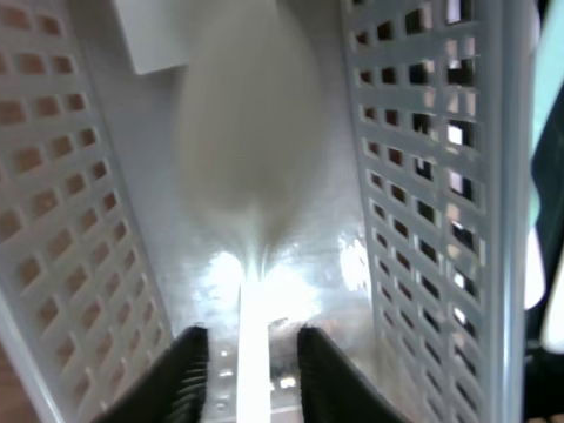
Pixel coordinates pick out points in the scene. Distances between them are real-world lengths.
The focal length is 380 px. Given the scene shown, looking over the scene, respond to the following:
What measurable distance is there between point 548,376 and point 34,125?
26.6 cm

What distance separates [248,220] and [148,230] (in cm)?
4.7

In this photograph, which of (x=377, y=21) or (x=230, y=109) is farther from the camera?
(x=230, y=109)

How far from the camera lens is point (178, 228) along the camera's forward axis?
173 millimetres

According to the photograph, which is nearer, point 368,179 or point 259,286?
point 368,179

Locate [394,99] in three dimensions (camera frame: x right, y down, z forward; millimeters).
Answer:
(36, -36, 127)

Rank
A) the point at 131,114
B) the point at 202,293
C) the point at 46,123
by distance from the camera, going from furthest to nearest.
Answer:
the point at 202,293 → the point at 131,114 → the point at 46,123

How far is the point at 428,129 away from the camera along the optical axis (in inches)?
4.42

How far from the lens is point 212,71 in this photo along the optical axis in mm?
153

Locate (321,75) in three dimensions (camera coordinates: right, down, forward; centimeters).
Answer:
(1.6, -5.6, 15.9)

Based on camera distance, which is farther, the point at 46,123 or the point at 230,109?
the point at 230,109

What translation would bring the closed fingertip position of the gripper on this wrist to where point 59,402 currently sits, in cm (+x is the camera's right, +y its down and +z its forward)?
(-5.8, 2.4, 1.4)

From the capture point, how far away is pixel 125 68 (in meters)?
0.149

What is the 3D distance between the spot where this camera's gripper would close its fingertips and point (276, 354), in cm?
11.4

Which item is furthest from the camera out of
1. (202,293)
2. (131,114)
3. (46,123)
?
(202,293)

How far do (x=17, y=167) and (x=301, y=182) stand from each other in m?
0.110

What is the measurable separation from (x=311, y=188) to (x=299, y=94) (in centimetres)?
4.1

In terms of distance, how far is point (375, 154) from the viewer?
15.0 centimetres

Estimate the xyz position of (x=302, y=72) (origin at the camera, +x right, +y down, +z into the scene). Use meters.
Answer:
(0.008, -0.057, 0.157)

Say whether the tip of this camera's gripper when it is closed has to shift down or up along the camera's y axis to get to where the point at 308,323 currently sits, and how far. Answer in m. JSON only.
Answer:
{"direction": "down", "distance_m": 0.023}

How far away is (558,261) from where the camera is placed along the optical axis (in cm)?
19.4

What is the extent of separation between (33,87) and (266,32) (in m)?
0.087

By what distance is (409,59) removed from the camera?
0.113 metres

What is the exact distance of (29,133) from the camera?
4.34 inches

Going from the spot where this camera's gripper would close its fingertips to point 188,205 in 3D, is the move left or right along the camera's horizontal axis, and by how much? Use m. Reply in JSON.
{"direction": "left", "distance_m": 0.033}

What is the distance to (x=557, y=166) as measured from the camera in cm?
17.7
